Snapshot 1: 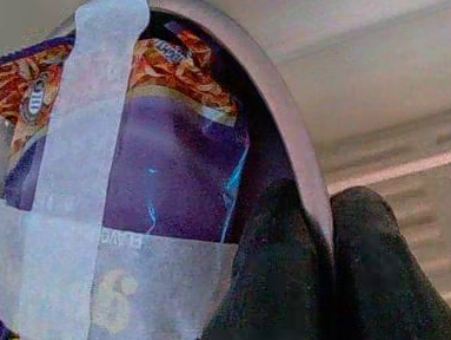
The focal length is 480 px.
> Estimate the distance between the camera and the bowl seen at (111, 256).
11 cm
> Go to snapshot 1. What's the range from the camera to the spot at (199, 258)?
11 cm
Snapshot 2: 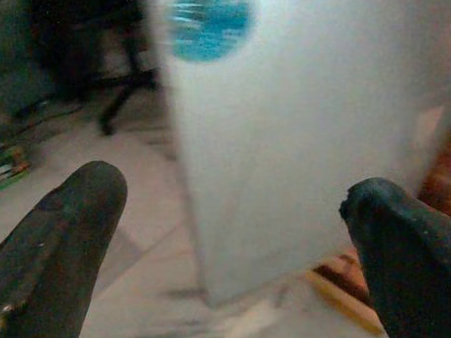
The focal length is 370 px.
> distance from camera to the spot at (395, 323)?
8 cm
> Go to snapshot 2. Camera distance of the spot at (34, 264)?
6 cm
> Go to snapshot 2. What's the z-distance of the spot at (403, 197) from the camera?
9 cm
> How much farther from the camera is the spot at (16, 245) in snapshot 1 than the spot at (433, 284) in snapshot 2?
7 cm
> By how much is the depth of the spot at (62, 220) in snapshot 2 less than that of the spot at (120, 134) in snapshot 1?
5 cm
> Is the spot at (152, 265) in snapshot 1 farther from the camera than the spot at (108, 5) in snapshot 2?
nope
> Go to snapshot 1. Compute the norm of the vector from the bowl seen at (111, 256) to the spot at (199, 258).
2 cm
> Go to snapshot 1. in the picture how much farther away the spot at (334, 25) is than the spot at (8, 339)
37 cm
